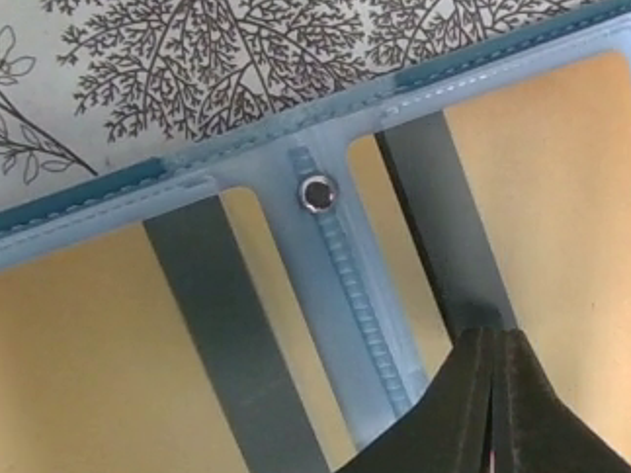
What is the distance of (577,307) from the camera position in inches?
5.94

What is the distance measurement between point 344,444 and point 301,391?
0.013 meters

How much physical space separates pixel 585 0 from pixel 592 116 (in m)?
0.025

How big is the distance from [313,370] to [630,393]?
0.198 ft

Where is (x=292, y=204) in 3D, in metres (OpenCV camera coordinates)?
(-0.003, -0.005, 0.149)

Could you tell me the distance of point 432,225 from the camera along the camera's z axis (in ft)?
0.487

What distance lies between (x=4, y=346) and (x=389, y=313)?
61 millimetres

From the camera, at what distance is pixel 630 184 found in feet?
0.484

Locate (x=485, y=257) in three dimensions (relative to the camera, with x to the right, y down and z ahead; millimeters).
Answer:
(31, 4, 149)

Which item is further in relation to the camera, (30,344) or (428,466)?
(30,344)

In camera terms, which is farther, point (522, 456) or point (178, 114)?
point (178, 114)

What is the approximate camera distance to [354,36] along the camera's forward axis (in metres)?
0.155

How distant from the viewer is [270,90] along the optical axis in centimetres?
15.6

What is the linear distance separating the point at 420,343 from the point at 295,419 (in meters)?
0.026

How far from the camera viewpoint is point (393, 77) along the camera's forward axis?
154 mm

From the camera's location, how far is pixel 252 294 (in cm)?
14.9

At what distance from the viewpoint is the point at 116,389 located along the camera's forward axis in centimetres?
14.9

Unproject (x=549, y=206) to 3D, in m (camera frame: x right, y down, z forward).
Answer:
(0.042, -0.006, 0.148)

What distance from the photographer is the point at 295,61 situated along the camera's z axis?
0.509 ft

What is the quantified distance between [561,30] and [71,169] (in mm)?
90

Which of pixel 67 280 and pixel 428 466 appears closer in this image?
pixel 428 466
